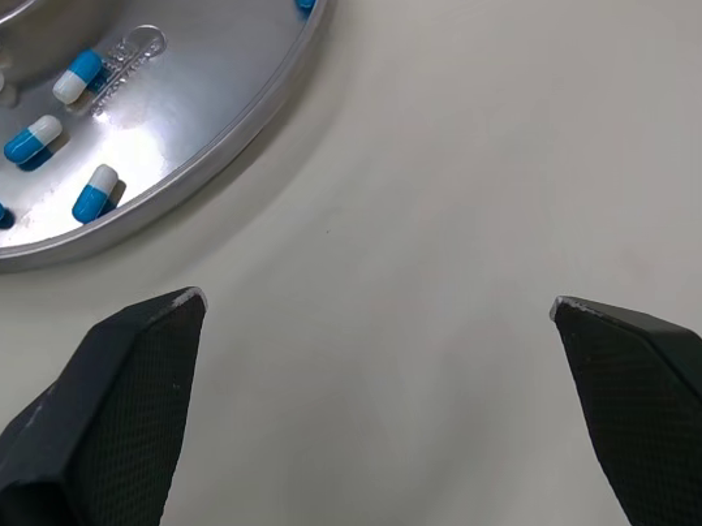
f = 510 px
- How far off is the point at <57, 139> from whoever took this picture?
Options: 8.6 cm | 16.5 cm | 31.6 cm
- 16.5 cm
- Guess how far the point at <455, 215> is from the lens.
Options: 54.9 cm | 25.2 cm | 17.1 cm | 37.2 cm
- 17.1 cm
- If I'm looking through this camera, how far away is the point at <289, 22>?
Options: 26.6 cm | 18.5 cm
- 18.5 cm
- depth from camera for the point at <664, 392>
Options: 6.9 cm | 1.6 cm | 3.3 cm
- 6.9 cm
